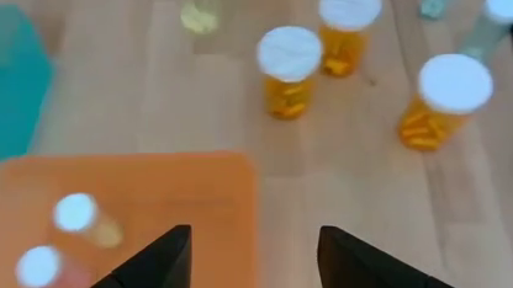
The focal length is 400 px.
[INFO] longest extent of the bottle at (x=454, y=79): 0.076 metres
